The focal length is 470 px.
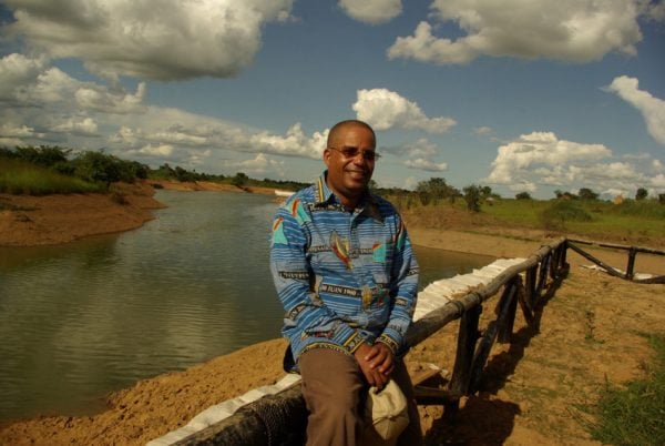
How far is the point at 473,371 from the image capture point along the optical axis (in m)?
4.54

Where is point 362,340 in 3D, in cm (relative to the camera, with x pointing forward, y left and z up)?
(202, -13, -50)

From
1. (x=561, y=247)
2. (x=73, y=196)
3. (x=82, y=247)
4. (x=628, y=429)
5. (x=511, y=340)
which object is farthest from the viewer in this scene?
(x=73, y=196)

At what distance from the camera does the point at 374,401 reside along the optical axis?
1.94m

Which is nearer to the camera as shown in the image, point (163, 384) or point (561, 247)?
point (163, 384)

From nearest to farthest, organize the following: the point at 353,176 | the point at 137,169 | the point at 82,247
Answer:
the point at 353,176 → the point at 82,247 → the point at 137,169

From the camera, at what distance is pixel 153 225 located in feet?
83.1

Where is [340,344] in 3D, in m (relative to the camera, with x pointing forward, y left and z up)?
(1.97, -0.03, -0.51)

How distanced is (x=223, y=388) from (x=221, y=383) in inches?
8.7

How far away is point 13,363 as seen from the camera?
685cm

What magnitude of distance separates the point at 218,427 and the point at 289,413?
14.1 inches

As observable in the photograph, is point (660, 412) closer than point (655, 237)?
Yes

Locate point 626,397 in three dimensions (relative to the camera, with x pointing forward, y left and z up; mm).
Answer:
(4469, -2787, -1653)

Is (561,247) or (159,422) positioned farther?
(561,247)

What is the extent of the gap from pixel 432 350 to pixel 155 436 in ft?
10.5

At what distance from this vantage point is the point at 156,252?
1694cm

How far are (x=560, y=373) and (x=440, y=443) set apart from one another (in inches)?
86.1

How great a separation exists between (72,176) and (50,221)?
13.0 metres

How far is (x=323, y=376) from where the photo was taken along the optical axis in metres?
1.83

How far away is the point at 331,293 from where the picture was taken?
214cm

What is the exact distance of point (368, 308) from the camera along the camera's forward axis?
2.18m

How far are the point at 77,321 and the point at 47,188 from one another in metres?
17.7

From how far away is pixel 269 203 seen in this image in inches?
2379
